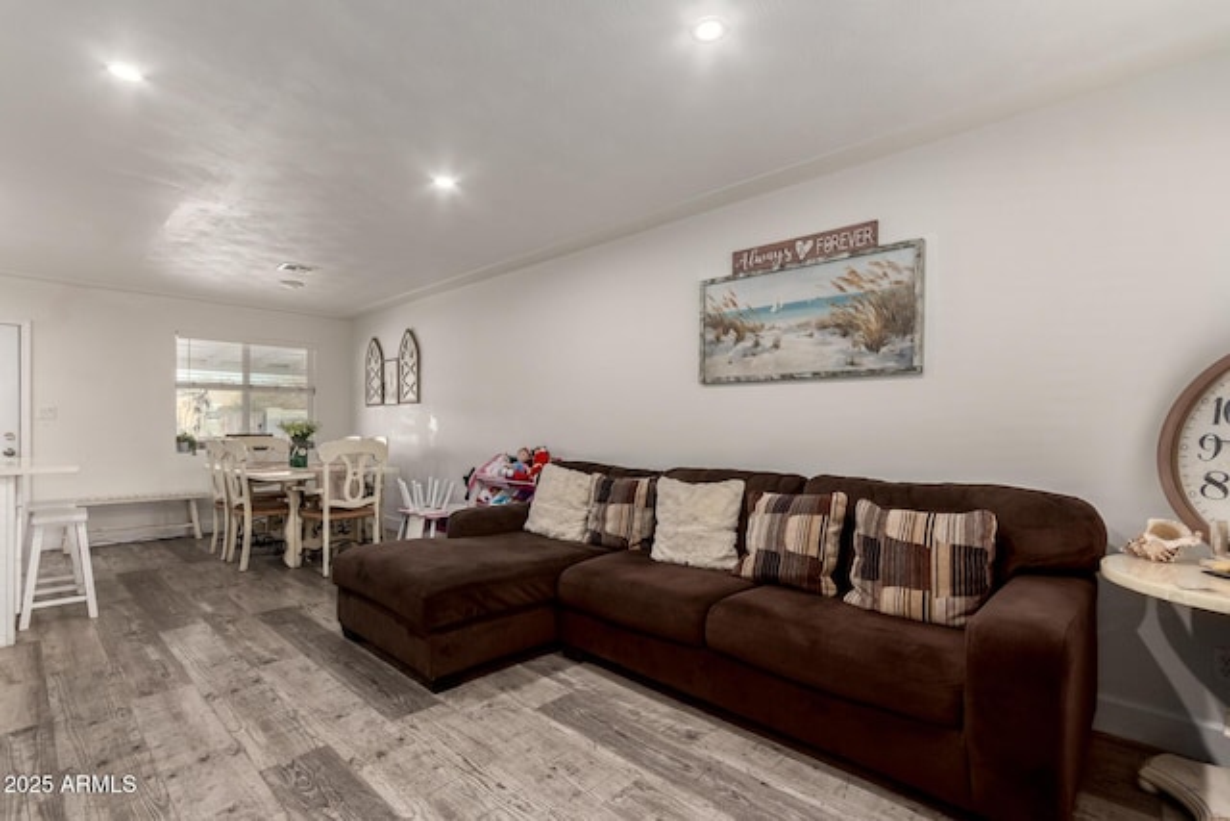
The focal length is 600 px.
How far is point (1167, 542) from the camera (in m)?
1.850
